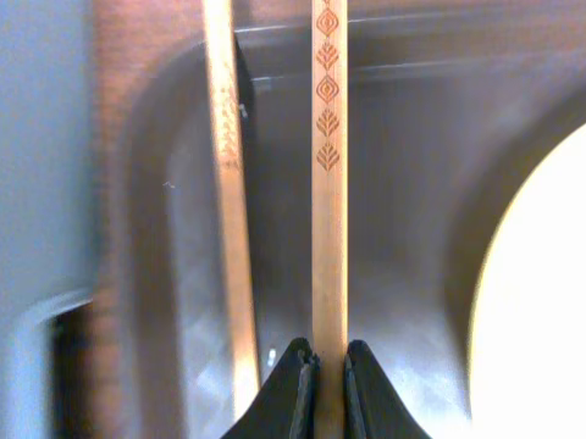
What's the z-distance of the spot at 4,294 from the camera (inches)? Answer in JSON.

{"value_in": 4.0}

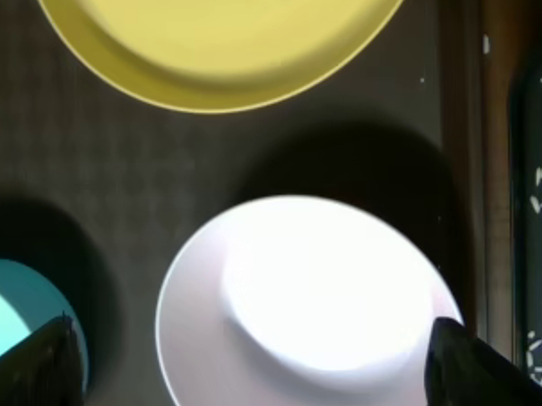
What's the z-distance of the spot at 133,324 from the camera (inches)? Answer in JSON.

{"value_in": 11.7}

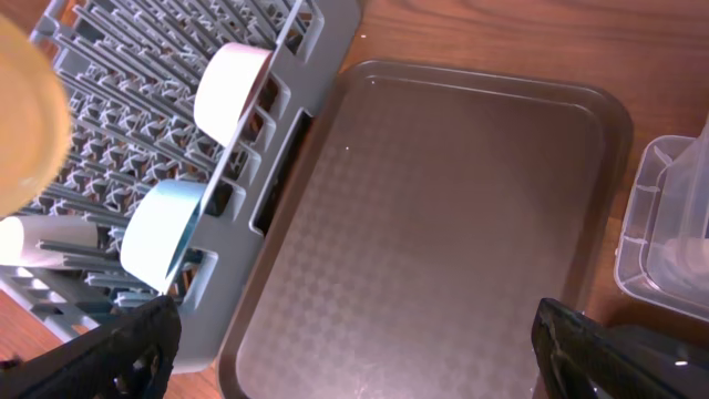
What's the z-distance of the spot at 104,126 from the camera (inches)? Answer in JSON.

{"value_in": 21.5}

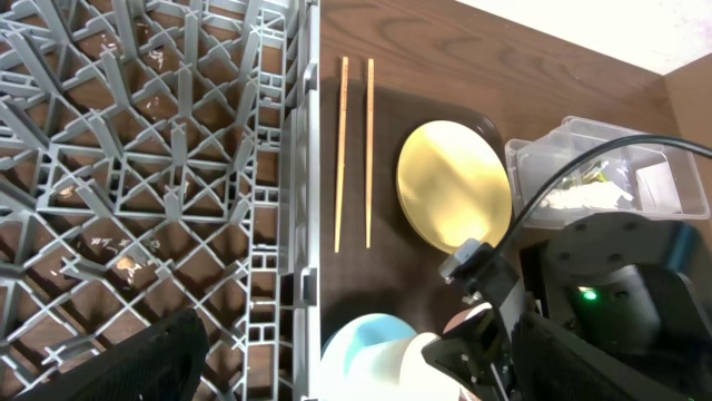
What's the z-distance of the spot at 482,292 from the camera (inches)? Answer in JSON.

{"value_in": 10.3}

